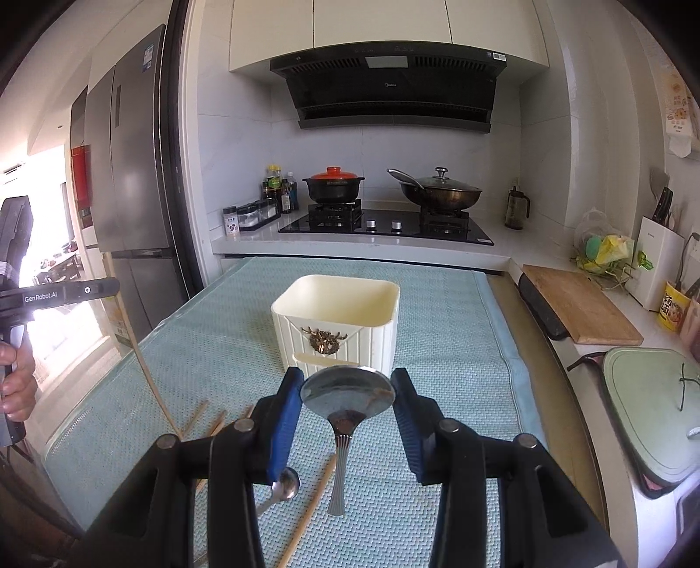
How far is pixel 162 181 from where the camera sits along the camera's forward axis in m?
0.76

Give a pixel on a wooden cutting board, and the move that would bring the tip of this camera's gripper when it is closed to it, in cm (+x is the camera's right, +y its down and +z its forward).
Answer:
(577, 310), offset (45.3, -2.0, 25.2)

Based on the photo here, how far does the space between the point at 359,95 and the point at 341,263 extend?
2.542 feet

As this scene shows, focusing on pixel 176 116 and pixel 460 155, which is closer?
pixel 176 116

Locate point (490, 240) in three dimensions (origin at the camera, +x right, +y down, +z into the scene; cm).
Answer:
(48.5, -20.7, 79.3)

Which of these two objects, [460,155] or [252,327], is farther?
[460,155]

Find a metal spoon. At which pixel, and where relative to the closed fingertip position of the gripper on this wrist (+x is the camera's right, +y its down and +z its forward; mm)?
[347,391], offset (-1, -2, -28)

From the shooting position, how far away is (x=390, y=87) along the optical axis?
832 millimetres

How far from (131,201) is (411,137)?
1.32 m

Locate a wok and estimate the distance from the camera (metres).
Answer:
(442, 192), 0.812 metres

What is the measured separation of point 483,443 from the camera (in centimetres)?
6.6

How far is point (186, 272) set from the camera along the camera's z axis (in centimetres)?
93.0

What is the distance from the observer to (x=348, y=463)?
27.9 centimetres

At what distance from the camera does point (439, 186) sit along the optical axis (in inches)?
31.87

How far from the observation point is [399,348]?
461 millimetres

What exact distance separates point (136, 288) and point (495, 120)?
2.00 m

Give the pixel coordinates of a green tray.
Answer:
[656,406]

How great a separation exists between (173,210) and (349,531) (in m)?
1.05

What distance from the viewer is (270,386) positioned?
0.39 m

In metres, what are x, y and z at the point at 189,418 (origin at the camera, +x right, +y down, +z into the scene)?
(-0.232, 0.172, 0.325)

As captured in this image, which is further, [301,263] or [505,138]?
[505,138]

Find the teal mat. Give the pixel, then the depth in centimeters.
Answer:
(442, 315), 54.7 centimeters

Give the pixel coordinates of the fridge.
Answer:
(131,184)
